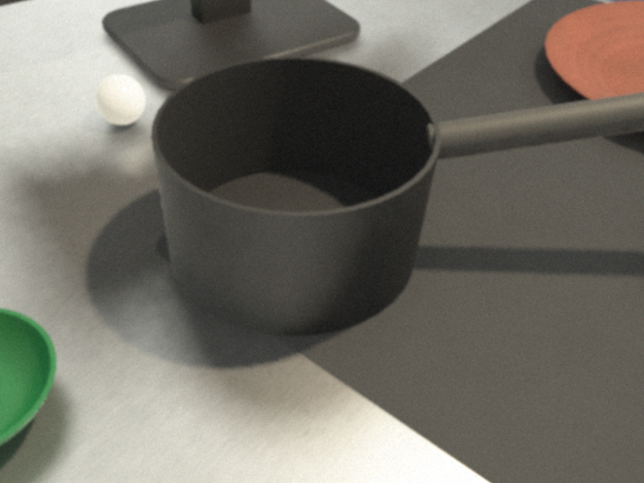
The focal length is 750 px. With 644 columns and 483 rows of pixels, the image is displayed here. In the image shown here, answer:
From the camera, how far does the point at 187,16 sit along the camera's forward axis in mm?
745

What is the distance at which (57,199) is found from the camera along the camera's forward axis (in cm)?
53.3

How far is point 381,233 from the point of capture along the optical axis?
0.41 metres

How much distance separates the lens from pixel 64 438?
38.4 cm

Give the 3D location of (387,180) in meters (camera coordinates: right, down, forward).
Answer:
(0.045, -0.043, 0.529)

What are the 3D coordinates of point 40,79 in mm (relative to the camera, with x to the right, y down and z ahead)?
(-254, -147, 662)

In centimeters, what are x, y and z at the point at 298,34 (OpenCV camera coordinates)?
(-2.3, -19.9, 72.3)

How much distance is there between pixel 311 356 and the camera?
0.43m

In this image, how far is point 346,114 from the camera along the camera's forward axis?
0.53 meters

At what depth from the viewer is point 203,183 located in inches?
20.88

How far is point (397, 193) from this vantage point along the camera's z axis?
399mm

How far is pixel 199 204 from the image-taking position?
396 millimetres
